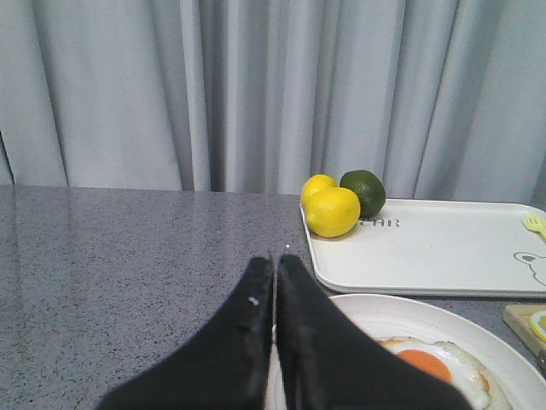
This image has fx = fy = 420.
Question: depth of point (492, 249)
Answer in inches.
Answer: 21.3 in.

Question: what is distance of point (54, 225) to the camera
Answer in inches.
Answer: 22.5 in from the camera.

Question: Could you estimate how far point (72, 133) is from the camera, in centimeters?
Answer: 71.2 cm, roughly.

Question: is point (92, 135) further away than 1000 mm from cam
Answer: No

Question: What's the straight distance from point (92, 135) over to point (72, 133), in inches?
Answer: roughly 1.4 in

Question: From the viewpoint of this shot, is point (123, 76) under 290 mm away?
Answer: No

